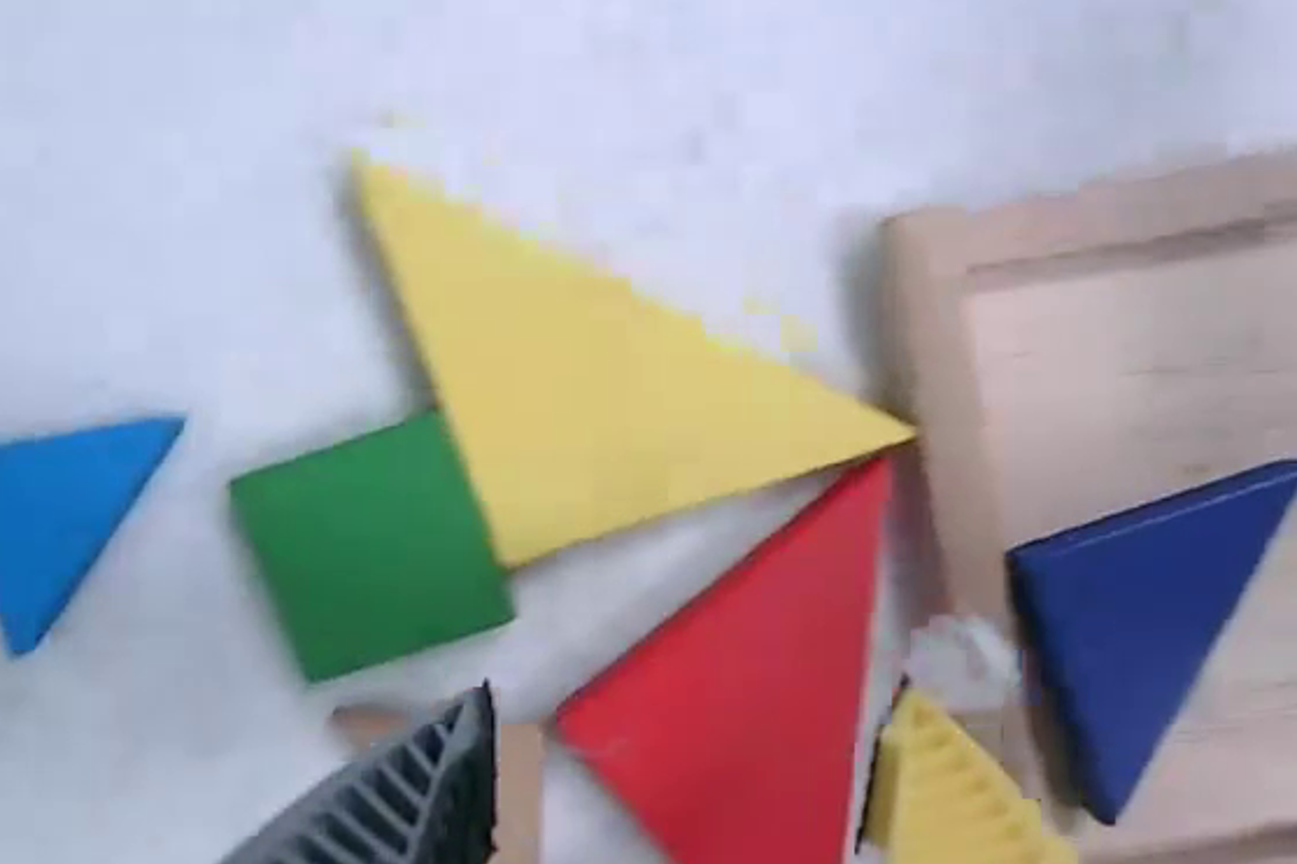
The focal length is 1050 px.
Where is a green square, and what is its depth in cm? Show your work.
Position in the image: (373, 546)
Opposite edges: (267, 586), (480, 513)
Size in pixels = sqrt((480 - 267)^2 + (586 - 513)^2) = 225 px
Real size ≈ 3.6 cm
Distance = focal length * real size / size in pixels = 1050 * 3.6 / 225 = 16.8 cm
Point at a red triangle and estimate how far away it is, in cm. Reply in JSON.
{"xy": [743, 704], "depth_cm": 17.1}
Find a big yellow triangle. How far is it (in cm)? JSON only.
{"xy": [580, 408], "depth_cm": 16.6}
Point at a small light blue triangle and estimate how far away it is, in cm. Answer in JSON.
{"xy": [47, 515], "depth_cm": 16.5}
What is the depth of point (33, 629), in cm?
16.7
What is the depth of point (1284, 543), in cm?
17.5
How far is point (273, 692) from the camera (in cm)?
17.7
